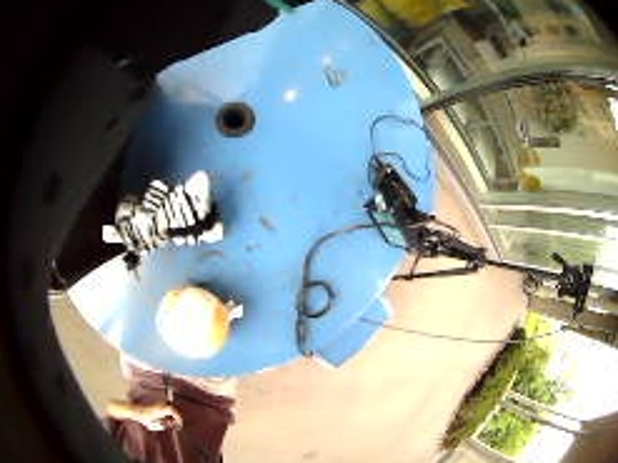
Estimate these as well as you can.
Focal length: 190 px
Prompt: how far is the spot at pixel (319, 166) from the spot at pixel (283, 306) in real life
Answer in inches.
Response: It's about 11.6 in.

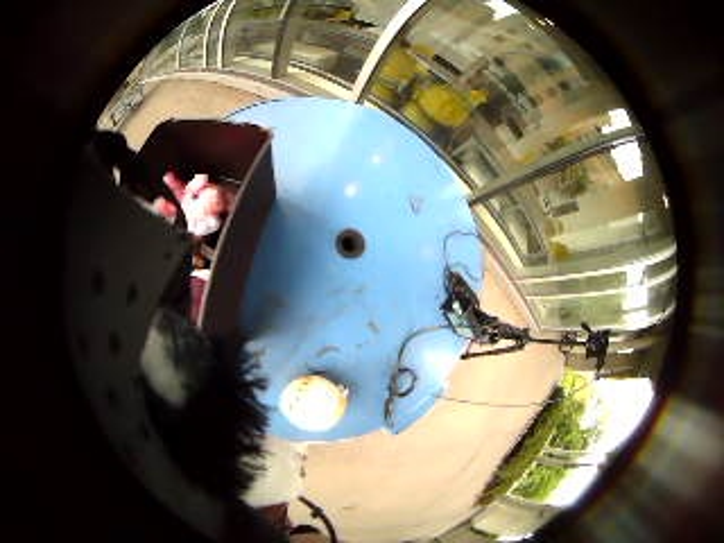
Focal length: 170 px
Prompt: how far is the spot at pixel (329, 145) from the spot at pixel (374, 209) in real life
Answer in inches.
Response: It's about 8.6 in.

